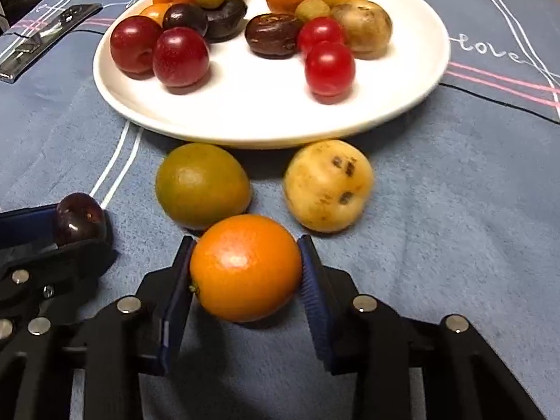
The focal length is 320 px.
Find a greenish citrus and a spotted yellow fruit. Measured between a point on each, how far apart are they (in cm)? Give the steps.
Greenish citrus: pixel (202, 185), depth ≈ 12.4 cm
Spotted yellow fruit: pixel (328, 185), depth ≈ 11.6 cm
Offset in the image plane ≈ 4.8 cm
Depth offset = 12.4 − 11.6 = 0.8 cm
Total distance = √(offset in the image plane² + depth offset²) = √(4.8² + 0.8²) = 4.9 cm
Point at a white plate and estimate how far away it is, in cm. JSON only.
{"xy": [278, 133], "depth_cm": 12.9}
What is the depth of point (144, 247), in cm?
14.1
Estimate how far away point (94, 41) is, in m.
0.28
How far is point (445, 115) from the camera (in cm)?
16.8
